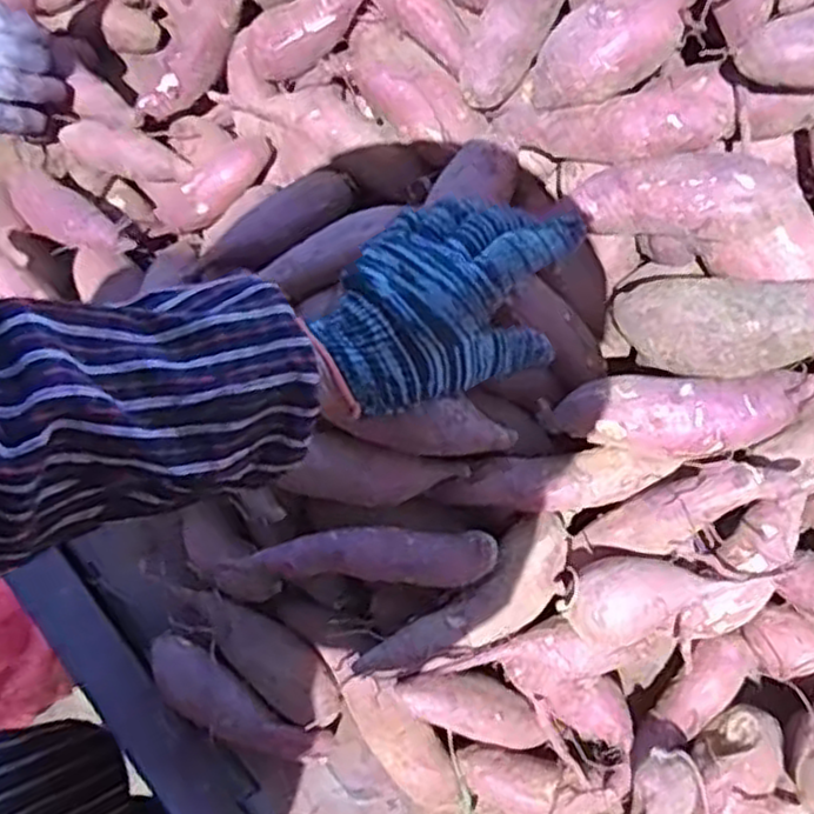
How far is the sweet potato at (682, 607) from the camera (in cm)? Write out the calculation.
Edge pixels: (568, 601), (768, 601)
Real span ≈ 12.9 cm
Span in pixels = 768 - 568 = 200 px
Focal length ≈ 840 px
Distance = focal length * real span / span in pixels = 840 * 12.9 / 200 = 54.2 cm
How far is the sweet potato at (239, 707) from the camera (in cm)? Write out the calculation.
Edge pixels: (152, 645), (325, 758)
Real span ≈ 14.1 cm
Span in pixels = sqrt((325 - 152)^2 + (758 - 645)^2) = 207 px
Distance = focal length * real span / span in pixels = 840 * 14.1 / 207 = 57.2 cm
